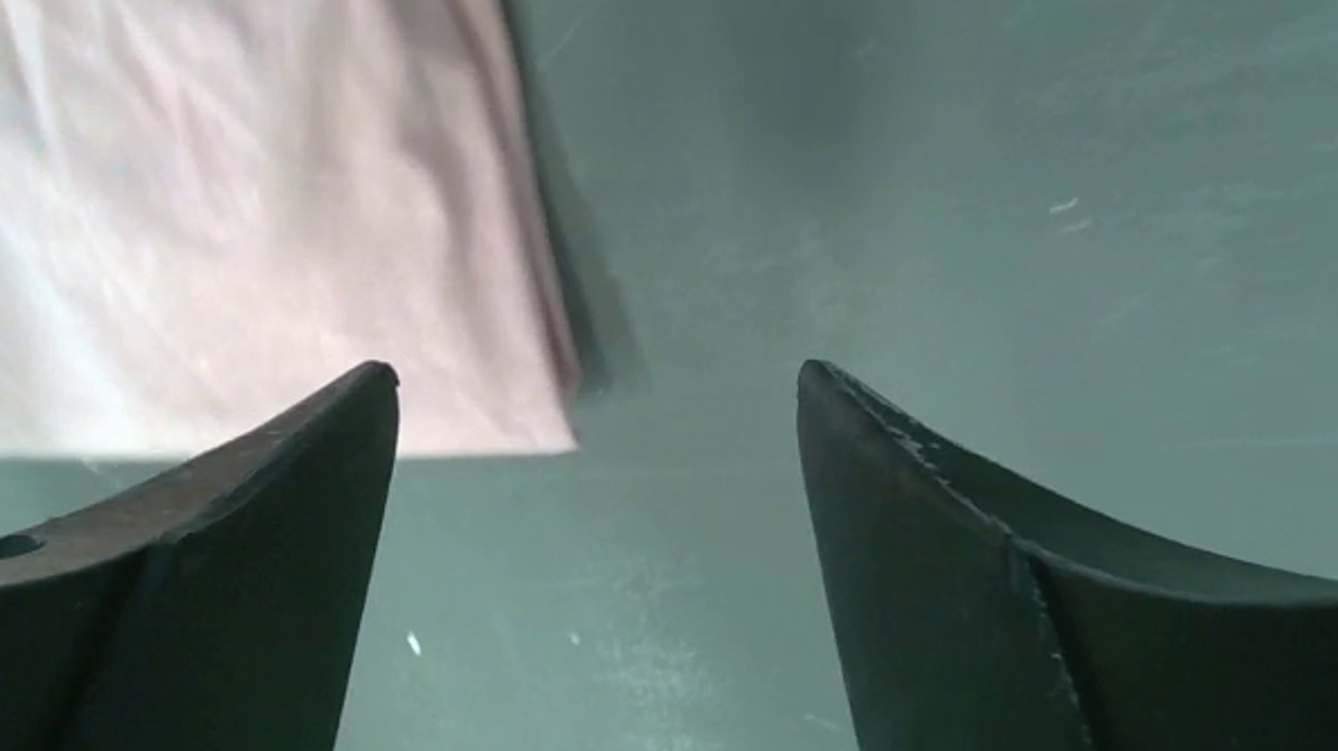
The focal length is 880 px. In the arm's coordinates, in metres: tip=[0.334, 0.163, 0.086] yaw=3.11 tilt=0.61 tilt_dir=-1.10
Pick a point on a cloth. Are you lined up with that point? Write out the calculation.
Cloth: pixel (217, 172)
Going straight down, the gripper lands at: (695, 247)
Error right in the picture ≈ -0.102 m
Error up in the picture ≈ 0.020 m
Picture right, in the arm's axes = (cos(yaw), sin(yaw)) = (cos(3.11), sin(3.11)) = (-1.000, 0.032)
Picture up, in the arm's axes = (-sin(yaw), cos(yaw)) = (-0.032, -1.000)
Move = error right × picture right + error up × picture up = -0.102 × (-1.000, 0.032) + 0.020 × (-0.032, -1.000) = (0.101, -0.023) m
New position = tip + move = (0.334, 0.163) + (0.101, -0.023) = (0.435, 0.140) m
Distance to move = √(0.101² + (-0.023)²) = 0.104 m
Lined up (within 0.02 m)? 0.104 ≥ 0.02, so no
